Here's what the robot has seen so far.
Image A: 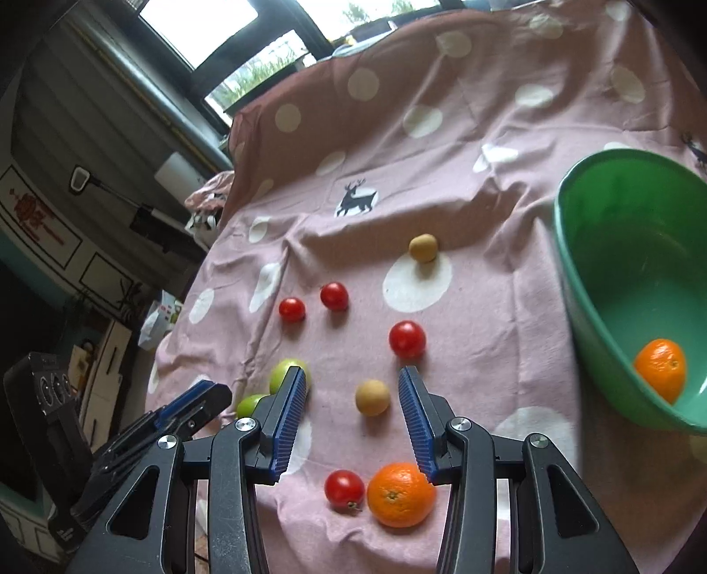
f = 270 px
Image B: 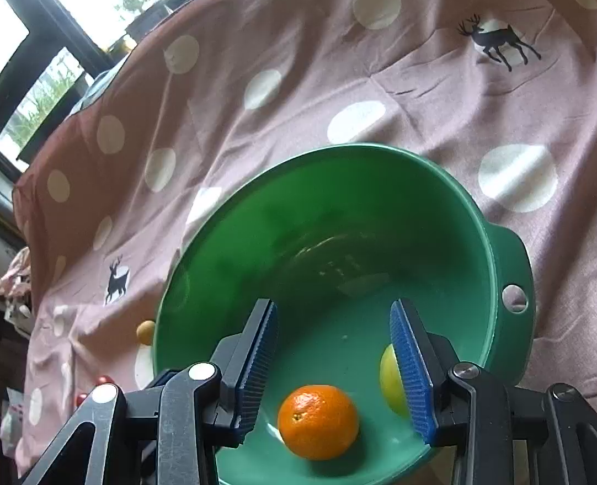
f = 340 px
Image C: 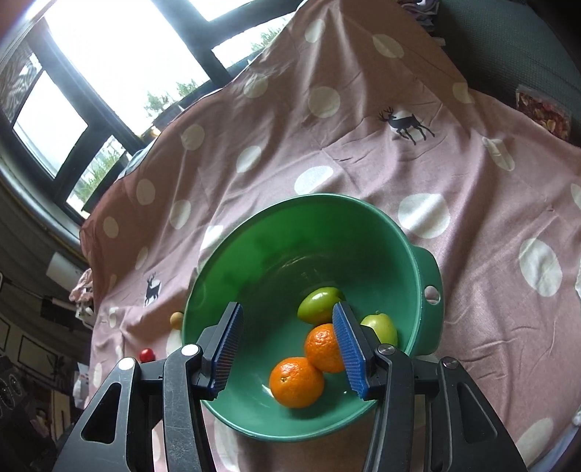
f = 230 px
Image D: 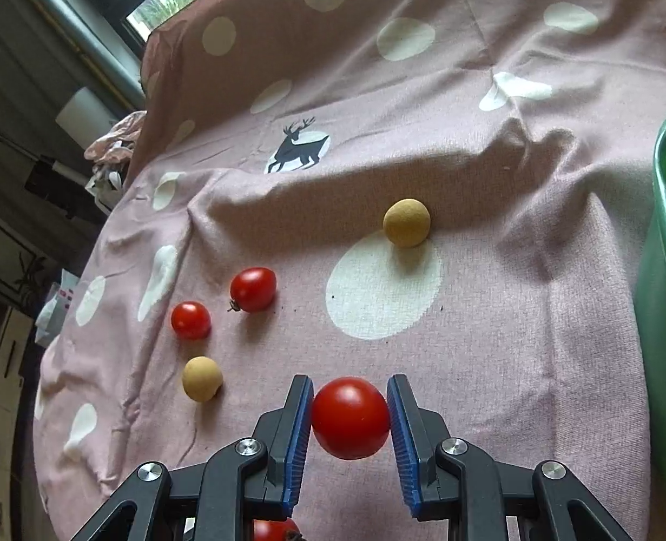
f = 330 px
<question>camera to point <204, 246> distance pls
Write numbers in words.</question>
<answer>Ten inches</answer>
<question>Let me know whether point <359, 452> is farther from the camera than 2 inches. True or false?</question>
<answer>True</answer>
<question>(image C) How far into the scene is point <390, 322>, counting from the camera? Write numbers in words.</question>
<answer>Six inches</answer>
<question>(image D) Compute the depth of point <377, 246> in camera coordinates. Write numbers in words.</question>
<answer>Eight inches</answer>
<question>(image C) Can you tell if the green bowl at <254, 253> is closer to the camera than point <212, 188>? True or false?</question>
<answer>True</answer>
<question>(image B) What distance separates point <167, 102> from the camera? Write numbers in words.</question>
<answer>Nineteen inches</answer>
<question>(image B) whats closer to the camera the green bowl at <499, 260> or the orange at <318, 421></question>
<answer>The green bowl</answer>
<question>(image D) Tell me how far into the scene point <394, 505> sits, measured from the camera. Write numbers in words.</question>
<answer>Five inches</answer>
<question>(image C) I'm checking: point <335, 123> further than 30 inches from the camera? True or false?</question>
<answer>False</answer>
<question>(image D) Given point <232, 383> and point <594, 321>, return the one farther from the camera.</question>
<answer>Point <232, 383></answer>
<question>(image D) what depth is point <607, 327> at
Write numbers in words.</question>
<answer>Four inches</answer>
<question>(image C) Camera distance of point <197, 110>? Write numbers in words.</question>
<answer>Nineteen inches</answer>
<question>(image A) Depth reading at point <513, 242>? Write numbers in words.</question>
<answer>Seven inches</answer>
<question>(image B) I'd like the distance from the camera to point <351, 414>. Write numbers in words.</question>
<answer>Seven inches</answer>
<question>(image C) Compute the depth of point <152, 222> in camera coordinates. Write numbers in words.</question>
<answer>Twenty-one inches</answer>
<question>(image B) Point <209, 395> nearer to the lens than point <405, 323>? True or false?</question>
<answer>True</answer>
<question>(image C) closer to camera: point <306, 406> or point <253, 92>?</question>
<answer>Point <306, 406></answer>
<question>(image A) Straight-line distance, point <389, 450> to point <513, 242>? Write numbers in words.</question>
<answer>Seven inches</answer>
